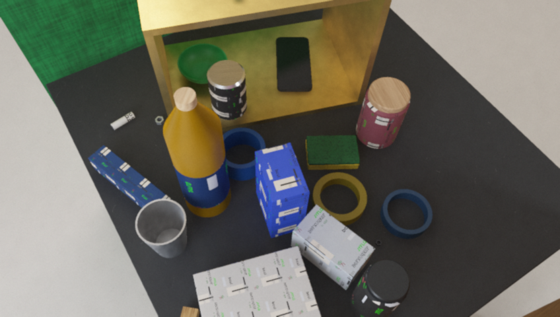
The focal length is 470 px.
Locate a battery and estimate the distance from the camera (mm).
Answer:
[122,121], 985 mm

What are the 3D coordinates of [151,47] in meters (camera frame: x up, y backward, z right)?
(0.176, -0.748, -0.203)

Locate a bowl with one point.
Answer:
[199,61]

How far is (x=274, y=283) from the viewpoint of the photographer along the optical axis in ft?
2.531

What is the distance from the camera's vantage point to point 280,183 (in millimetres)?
760

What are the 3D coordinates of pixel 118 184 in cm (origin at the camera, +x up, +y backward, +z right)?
(-4.9, -88.6, -30.3)

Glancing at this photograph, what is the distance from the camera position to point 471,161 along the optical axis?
972 millimetres

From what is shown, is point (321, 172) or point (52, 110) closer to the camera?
point (321, 172)

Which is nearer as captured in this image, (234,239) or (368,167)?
(234,239)

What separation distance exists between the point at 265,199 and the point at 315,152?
18.4 cm

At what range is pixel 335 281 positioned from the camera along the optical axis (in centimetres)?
83.1

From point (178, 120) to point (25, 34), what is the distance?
54.4 cm

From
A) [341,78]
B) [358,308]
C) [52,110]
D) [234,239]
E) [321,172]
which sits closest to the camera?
[358,308]

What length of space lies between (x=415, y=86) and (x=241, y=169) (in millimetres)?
455

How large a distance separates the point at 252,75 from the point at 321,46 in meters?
0.184

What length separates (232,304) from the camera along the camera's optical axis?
0.753 meters

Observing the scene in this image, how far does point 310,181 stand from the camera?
0.937m

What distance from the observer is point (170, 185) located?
0.925 metres

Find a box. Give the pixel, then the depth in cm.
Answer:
(331, 246), 79.2 cm

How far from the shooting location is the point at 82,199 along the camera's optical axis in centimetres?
162.6
